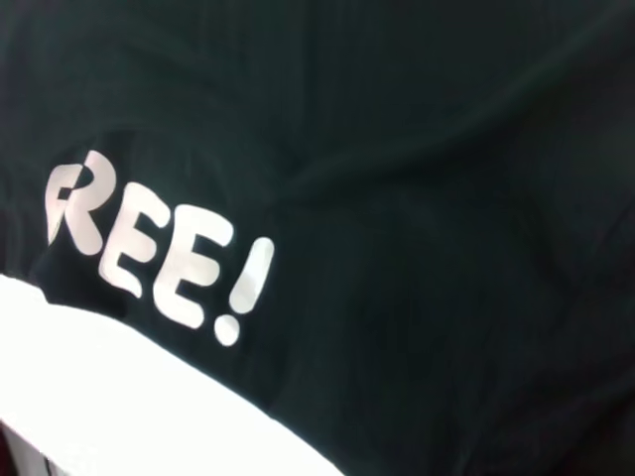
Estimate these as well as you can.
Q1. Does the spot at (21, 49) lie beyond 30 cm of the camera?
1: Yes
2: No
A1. 1: Yes

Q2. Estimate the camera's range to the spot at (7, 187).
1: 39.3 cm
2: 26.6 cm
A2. 1: 39.3 cm

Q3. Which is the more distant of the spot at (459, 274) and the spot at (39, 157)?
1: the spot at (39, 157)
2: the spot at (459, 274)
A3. 1: the spot at (39, 157)

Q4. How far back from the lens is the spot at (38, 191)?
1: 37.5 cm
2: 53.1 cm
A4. 1: 37.5 cm

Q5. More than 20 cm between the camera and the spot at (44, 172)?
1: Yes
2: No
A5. 1: Yes

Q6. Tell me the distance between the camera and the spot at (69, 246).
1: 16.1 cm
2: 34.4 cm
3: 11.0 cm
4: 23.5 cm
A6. 2: 34.4 cm

